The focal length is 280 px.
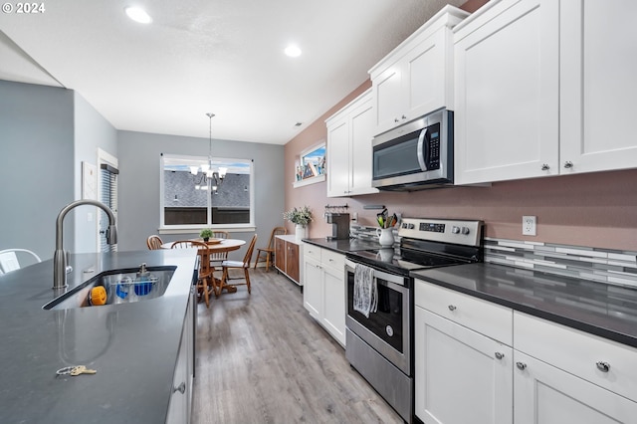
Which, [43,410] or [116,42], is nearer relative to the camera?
[43,410]

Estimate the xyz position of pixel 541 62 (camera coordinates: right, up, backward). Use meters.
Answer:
(1.04, 0.70, -1.32)

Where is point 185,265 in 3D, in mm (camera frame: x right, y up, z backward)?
(-835, -334, -1788)

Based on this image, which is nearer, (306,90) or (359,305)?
(359,305)

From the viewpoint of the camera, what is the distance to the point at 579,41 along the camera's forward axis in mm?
1191

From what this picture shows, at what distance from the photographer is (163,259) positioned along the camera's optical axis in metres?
1.97

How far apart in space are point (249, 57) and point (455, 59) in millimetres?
1870

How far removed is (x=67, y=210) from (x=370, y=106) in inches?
91.6

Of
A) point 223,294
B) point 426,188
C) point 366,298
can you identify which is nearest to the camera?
point 366,298

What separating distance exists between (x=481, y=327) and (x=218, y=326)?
2.61 meters

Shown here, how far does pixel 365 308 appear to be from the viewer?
1954mm

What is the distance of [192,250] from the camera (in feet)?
7.92

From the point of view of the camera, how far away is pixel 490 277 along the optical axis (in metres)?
1.46

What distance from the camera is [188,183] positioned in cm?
583

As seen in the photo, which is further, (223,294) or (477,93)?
(223,294)

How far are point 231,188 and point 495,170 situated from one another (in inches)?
213

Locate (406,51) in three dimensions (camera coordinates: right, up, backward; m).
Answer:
(0.63, 1.15, -2.04)

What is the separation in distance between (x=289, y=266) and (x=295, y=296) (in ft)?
2.39

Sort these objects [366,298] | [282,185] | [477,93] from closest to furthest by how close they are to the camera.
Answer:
[477,93] → [366,298] → [282,185]

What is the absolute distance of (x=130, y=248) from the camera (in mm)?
5270

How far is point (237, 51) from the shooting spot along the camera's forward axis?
2.62 meters

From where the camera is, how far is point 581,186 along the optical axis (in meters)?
1.41

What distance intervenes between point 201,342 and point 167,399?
2.44 metres
